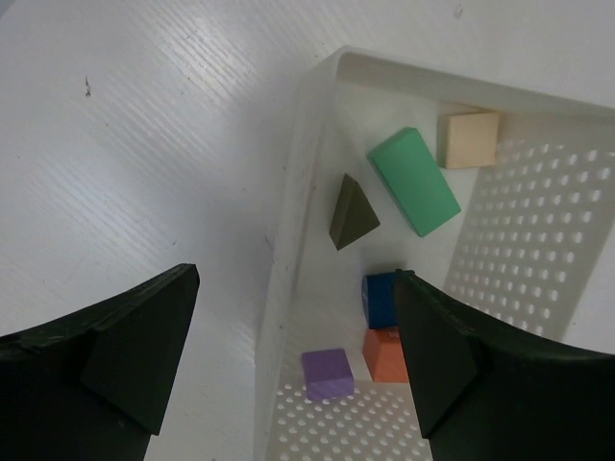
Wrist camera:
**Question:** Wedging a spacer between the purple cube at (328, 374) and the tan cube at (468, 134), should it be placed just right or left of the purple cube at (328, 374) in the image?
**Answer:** right

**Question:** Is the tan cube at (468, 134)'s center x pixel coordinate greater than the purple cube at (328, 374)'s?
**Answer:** yes

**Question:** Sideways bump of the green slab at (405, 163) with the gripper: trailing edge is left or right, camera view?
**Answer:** left

